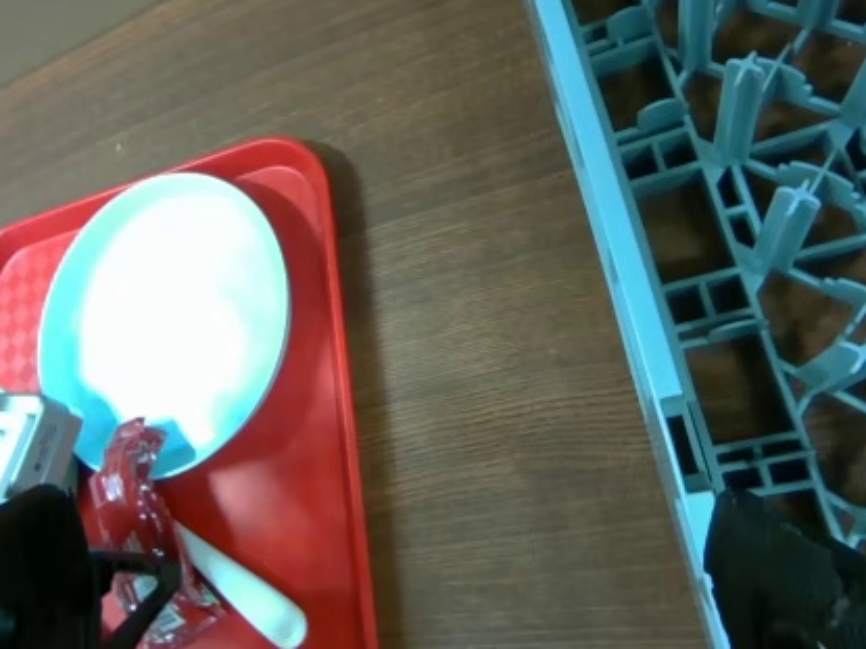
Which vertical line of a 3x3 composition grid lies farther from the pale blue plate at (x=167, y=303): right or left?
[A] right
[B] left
A
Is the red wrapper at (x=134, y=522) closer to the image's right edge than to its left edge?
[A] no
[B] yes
A
